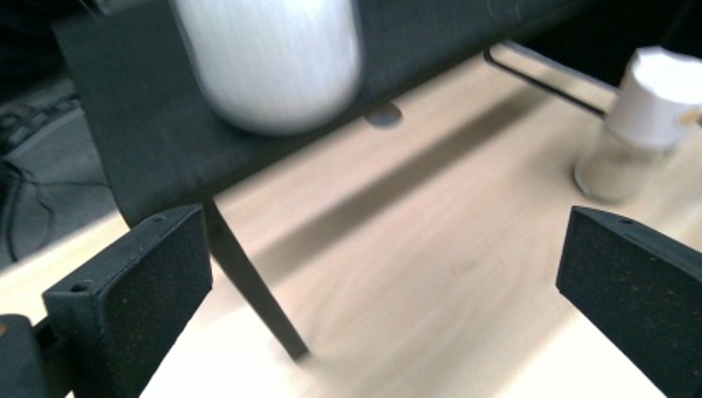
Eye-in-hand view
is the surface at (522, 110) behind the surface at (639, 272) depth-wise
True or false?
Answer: true
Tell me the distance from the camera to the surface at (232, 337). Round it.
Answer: 32 cm
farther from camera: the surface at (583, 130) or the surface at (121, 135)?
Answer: the surface at (583, 130)
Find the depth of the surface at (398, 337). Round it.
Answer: 30 cm
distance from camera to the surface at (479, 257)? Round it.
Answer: 34 cm
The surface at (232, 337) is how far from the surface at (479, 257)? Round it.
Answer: 24 cm
